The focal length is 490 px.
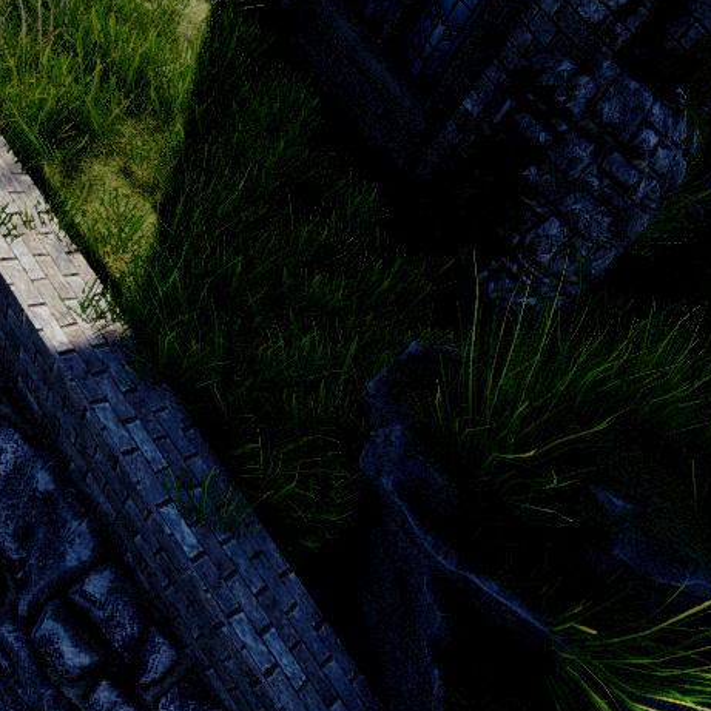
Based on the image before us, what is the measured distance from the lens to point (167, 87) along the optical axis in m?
5.00

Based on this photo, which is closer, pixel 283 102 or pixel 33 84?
pixel 33 84

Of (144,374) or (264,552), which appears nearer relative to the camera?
(264,552)

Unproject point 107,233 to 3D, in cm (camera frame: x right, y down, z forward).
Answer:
(-183, -90, 397)

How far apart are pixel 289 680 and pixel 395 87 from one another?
6142 millimetres

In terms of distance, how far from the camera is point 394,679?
2775 mm

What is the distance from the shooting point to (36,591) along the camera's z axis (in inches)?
138

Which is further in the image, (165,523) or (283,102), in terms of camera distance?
(283,102)

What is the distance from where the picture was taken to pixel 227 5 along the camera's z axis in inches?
256

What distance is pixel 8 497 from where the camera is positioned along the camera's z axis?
3.71 m

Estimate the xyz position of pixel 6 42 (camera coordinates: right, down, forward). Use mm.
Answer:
(-2833, -2564, 4552)

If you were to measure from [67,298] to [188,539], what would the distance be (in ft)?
5.85

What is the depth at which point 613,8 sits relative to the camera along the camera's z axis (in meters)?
4.35

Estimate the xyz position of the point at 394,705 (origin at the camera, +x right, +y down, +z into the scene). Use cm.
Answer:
(23, 197, 267)

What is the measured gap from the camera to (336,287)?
4425 millimetres

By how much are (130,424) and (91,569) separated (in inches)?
45.4

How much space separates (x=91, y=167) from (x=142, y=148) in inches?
17.2

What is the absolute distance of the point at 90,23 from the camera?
475 cm

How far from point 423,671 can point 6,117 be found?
15.4 ft

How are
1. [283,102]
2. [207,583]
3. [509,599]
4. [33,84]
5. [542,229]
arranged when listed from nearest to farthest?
[509,599] → [207,583] → [33,84] → [542,229] → [283,102]

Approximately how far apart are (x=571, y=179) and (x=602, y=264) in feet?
3.56

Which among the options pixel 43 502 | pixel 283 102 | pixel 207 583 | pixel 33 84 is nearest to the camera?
pixel 207 583

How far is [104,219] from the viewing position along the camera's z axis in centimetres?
391
